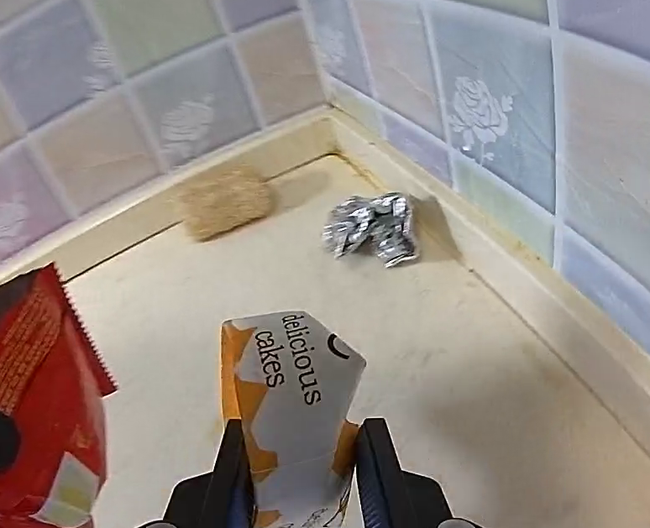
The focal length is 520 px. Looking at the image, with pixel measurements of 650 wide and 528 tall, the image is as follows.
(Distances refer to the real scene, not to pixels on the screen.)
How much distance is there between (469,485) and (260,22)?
366 millimetres

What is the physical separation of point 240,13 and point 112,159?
160mm

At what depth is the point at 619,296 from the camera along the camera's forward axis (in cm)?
20.1

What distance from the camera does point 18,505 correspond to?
0.12 m

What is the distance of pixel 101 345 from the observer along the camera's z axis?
0.32 metres

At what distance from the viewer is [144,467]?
0.800 feet

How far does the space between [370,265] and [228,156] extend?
181 mm

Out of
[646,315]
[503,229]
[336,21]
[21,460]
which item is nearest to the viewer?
[21,460]

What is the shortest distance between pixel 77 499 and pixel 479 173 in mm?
243

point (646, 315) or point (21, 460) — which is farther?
point (646, 315)

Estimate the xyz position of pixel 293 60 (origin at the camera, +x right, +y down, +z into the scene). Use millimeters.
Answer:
(-25, -174, 416)

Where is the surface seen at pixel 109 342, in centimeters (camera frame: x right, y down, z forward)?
(-14.3, 5.0, 32.0)

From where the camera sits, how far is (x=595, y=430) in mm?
205

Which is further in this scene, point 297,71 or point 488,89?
point 297,71

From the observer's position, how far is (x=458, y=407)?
0.23 m

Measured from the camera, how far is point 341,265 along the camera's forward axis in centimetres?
32.2

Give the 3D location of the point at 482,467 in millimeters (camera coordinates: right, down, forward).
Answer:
(70, 87, 207)

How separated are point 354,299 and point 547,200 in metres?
0.12

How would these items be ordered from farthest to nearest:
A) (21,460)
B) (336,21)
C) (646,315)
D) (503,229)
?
(336,21) > (503,229) > (646,315) > (21,460)

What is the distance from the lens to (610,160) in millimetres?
177

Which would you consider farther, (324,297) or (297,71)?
(297,71)

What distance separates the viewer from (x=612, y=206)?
186 mm

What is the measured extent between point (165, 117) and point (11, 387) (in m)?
0.32
